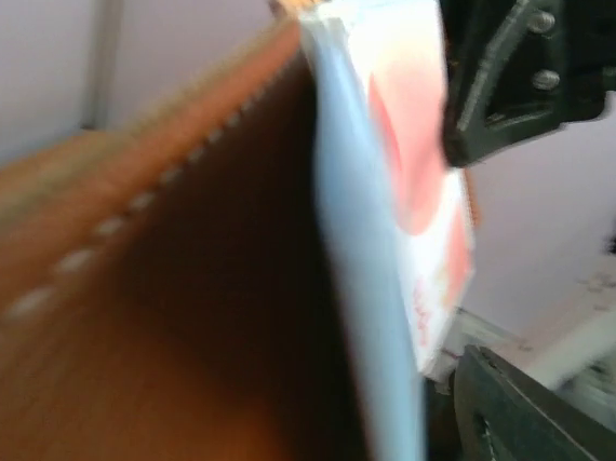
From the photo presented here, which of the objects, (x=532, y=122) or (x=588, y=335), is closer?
(x=532, y=122)

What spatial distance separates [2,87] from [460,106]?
28.18 inches

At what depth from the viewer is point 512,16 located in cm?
12.9

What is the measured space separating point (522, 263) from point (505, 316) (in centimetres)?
12.5

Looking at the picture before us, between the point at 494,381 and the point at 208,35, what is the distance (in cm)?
72.3

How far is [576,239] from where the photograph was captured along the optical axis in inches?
27.12

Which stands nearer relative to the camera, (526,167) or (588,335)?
(588,335)

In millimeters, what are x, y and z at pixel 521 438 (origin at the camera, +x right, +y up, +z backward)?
(32, -31, -63)

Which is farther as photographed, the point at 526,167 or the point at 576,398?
the point at 576,398

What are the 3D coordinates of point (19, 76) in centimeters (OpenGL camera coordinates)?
(-43.4, 23.3, -62.7)

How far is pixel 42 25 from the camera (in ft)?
2.03

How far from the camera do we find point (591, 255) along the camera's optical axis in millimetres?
696

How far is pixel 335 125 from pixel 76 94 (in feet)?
2.76

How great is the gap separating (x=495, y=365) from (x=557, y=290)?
78.7cm

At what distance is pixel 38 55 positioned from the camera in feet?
2.09

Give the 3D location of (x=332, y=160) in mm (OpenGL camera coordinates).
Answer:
(4, 12, -73)

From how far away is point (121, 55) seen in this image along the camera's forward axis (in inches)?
29.07

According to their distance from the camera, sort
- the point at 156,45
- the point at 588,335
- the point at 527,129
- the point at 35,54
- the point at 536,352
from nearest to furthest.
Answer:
the point at 527,129, the point at 588,335, the point at 536,352, the point at 35,54, the point at 156,45

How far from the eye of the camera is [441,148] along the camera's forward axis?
4.60 inches

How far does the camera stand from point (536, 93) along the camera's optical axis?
155 millimetres

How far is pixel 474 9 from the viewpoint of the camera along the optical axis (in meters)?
0.14

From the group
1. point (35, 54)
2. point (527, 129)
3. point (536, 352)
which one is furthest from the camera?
point (35, 54)

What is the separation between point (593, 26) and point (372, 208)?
5.61 inches
